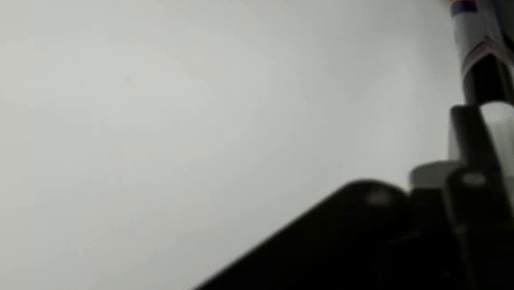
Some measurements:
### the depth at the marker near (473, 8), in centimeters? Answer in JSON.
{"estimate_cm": 21.6}

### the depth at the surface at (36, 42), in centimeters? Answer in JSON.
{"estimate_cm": 40.3}

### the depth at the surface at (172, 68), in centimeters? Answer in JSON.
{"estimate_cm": 36.3}

